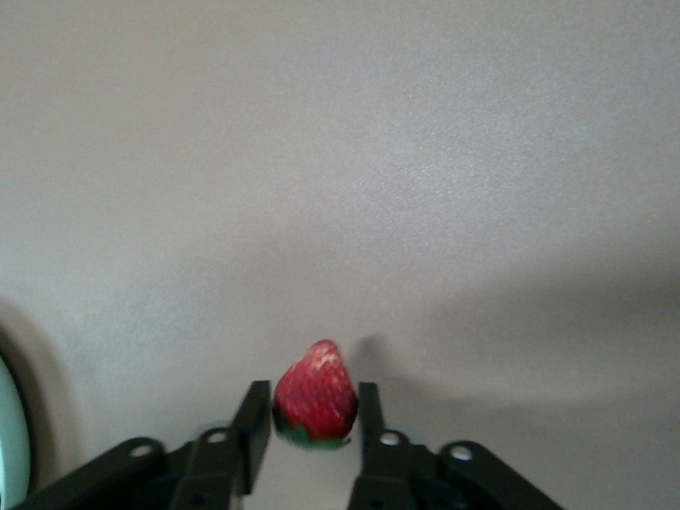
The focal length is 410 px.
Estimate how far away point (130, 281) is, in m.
0.244
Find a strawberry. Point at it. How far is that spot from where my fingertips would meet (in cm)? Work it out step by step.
Where the fingertips would meet: pixel (315, 406), depth: about 16.4 cm
Strawberry: pixel (315, 397), depth: about 14.4 cm
Ahead = object depth - fingertip depth = 14.4 - 16.4 = -2.0 cm
Right of the fingertips: about 0.1 cm
Down from the fingertips: about -1.0 cm
Distance = sqrt(ahead^2 + right^2 + down^2) = sqrt((-2.0)^2 + 0.1^2 + (-1.0)^2) = 2.2 cm
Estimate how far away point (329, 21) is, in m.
0.177
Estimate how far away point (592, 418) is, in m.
0.143
